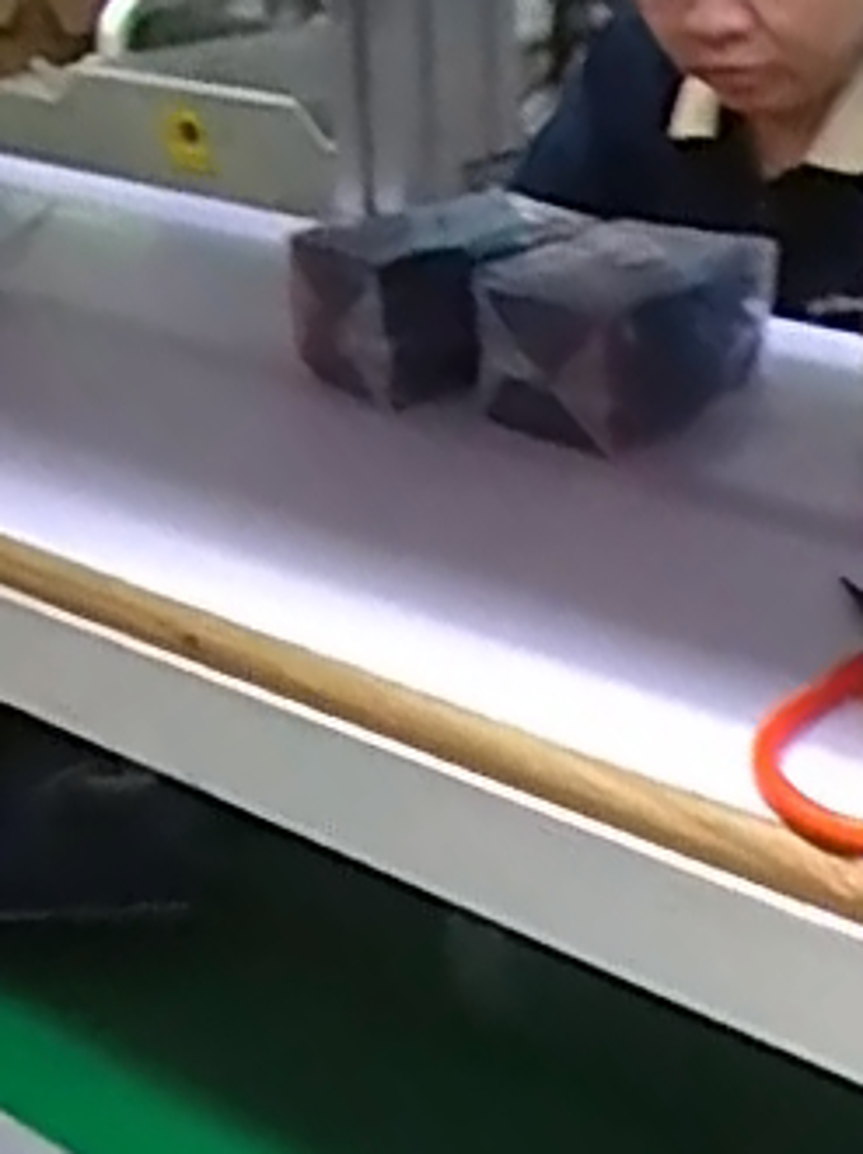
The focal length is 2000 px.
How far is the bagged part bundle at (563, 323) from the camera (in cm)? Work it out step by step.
Endpoints: (289, 271), (759, 357)
Real size ≈ 16.1 cm
Apparent size = √((759 - 289)² + (357 - 271)²) = 478 px
Depth = focal length × real size / apparent size = 2000 × 16.1 / 478 = 67.4 cm
